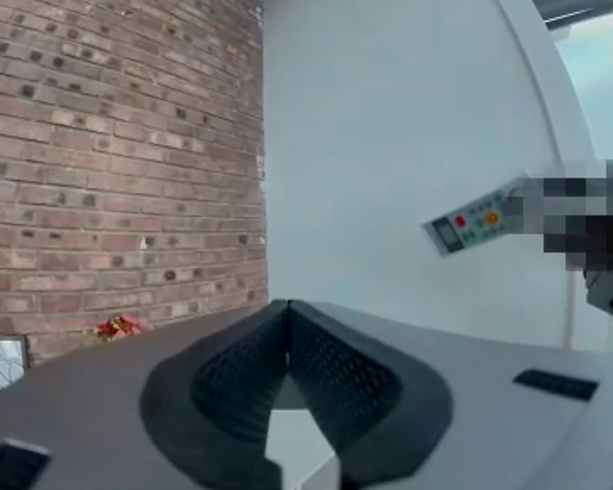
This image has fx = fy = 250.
Give an estimate of the distance between the remote control seen at <471, 224> and the spot at <371, 278>. [centimetres] Format: JSON
Answer: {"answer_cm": 62.1}
Give an estimate of the distance between the spot at <168, 153> and the spot at <124, 180>. [centimetres] Format: JSON
Answer: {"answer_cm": 18.6}
Give an estimate of the distance between the spot at <366, 353> and the spot at <288, 95>. [centimetres] Format: JSON
Answer: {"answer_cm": 118.1}
Give an estimate of the distance between the spot at <474, 261> and the spot at <178, 285>. [centimetres] Format: JSON
Answer: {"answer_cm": 91.7}
depth check: the remote control seen at <471, 224> beyond the spot at <124, 180>? Format: JSON
Answer: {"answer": false}
Does the spot at <168, 153> lie beyond 30 cm of the camera? Format: JSON
Answer: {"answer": true}
How far into the scene is the spot at <474, 261>, counting from the camera in centimetres? Format: JSON
Answer: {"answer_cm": 66.1}
